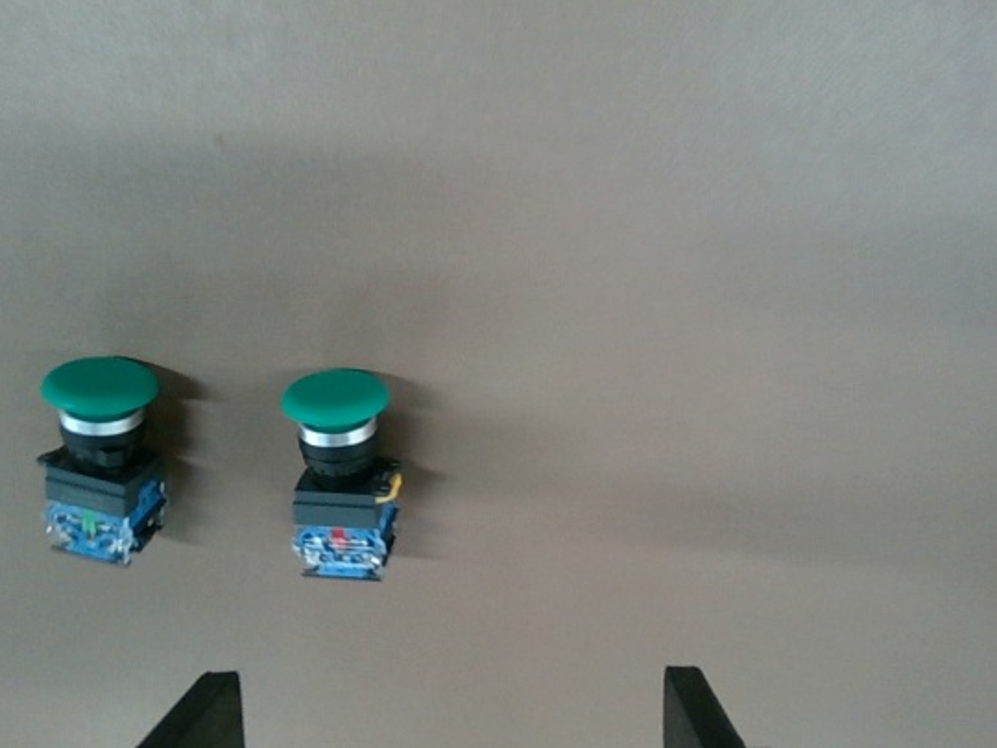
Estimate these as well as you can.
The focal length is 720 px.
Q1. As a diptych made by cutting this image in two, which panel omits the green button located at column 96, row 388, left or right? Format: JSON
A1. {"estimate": "right"}

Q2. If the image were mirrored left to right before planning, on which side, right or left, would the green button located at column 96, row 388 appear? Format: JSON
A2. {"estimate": "right"}

